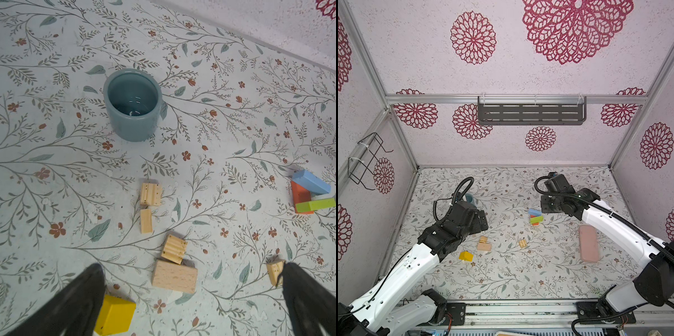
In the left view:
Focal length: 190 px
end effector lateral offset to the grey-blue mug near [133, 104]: left: 99mm
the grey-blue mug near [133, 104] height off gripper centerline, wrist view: up: 33mm
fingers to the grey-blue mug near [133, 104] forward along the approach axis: 262mm
